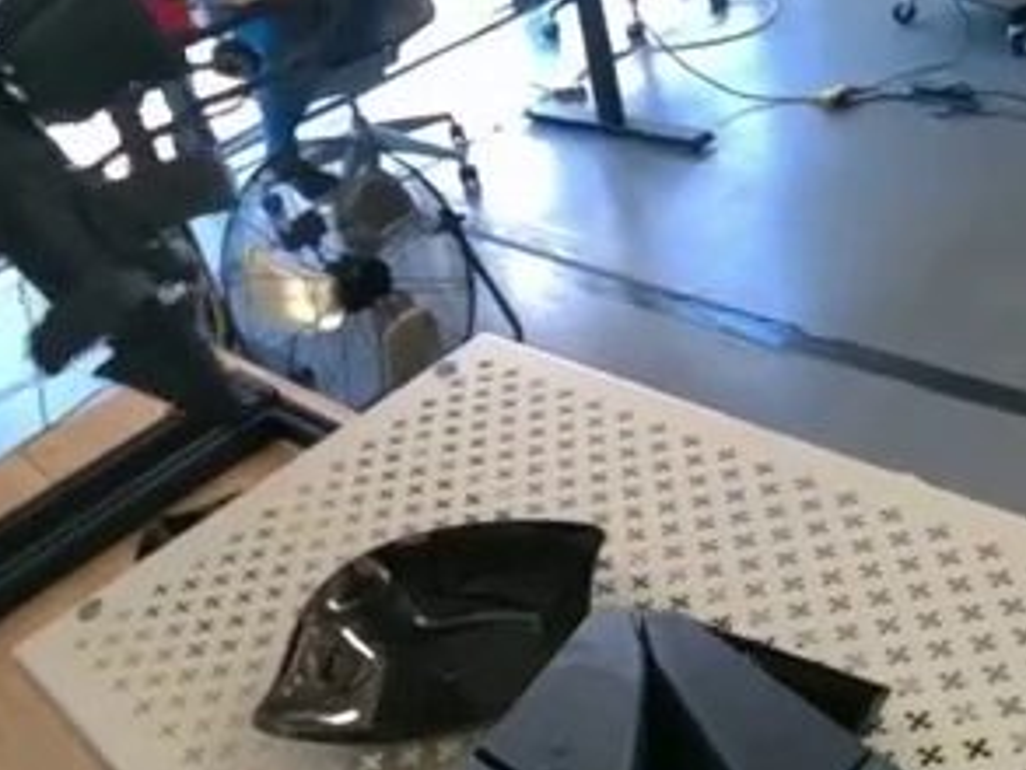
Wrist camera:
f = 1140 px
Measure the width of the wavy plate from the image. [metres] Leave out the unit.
0.088
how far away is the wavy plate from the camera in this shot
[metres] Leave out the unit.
0.321
